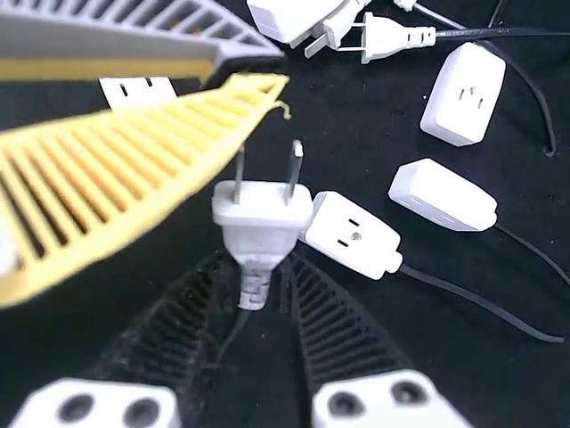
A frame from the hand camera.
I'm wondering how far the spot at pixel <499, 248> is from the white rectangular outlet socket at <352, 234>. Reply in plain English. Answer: Straight-line distance, the white rectangular outlet socket at <352, 234> to the spot at pixel <499, 248>: 100 mm.
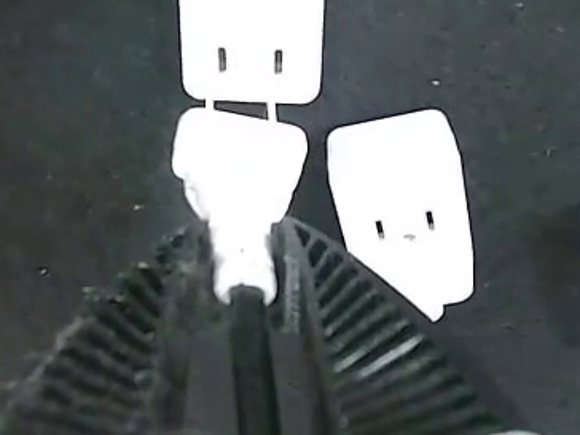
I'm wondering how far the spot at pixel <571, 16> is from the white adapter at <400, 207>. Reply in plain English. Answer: Straight-line distance, the white adapter at <400, 207> to the spot at pixel <571, 16>: 58 mm.
